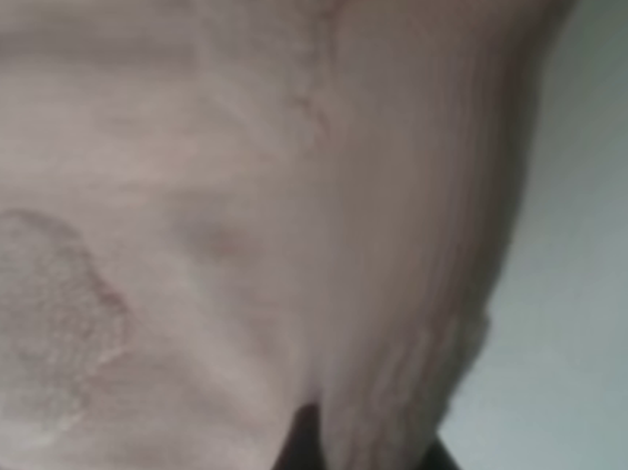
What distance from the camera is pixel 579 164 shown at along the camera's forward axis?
0.13m

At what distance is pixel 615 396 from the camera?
0.15 m

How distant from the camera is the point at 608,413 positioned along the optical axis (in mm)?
148

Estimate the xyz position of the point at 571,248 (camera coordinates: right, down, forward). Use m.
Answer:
(0.040, 0.002, 0.139)

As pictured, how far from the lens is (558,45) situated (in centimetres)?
13.0

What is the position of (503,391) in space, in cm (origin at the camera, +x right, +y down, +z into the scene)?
(3.2, 2.6, 15.0)

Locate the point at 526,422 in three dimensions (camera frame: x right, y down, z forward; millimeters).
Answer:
(36, 32, 151)

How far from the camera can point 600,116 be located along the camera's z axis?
132 millimetres

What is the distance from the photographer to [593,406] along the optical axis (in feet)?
0.48

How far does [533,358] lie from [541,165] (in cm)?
3.3

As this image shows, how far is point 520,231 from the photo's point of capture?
139 mm

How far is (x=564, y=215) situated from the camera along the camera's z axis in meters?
0.14

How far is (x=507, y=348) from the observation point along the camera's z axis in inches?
5.79
